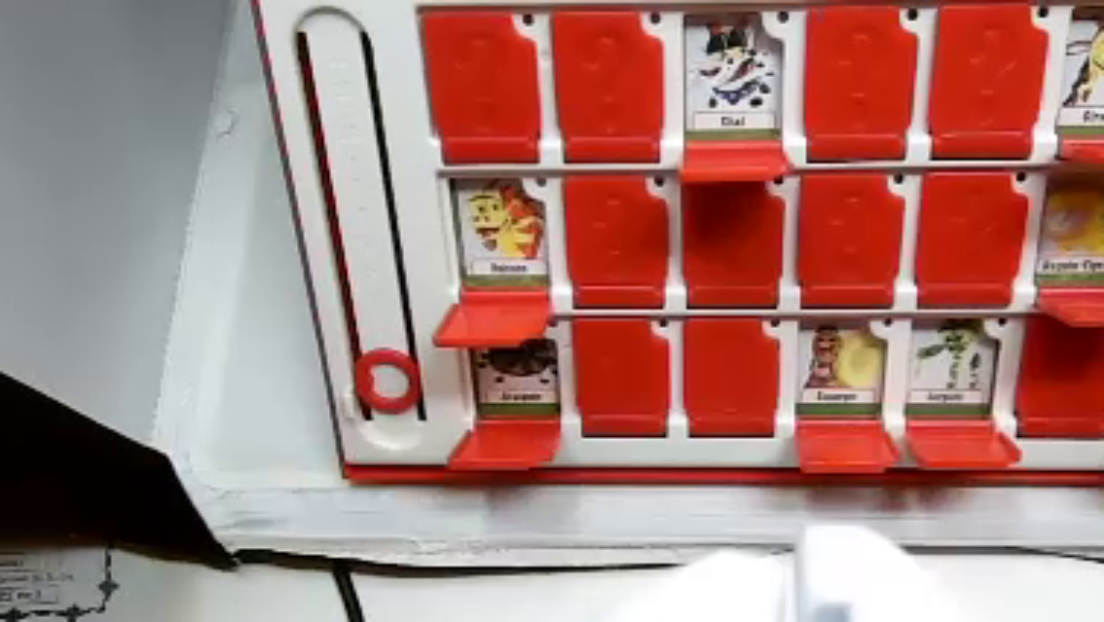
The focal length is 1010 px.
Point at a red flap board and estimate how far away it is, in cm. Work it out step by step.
Location: (608, 65)
Endpoints: (556, 87), (661, 87)
Span in pixels = 661 − 556 = 105 px
Actual span ≈ 2.7 cm
Depth = focal length × actual span ÷ span in pixels = 1010 × 2.7 ÷ 105 = 26.0 cm
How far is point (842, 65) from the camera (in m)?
0.252
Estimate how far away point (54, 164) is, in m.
0.265
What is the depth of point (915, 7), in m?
0.247
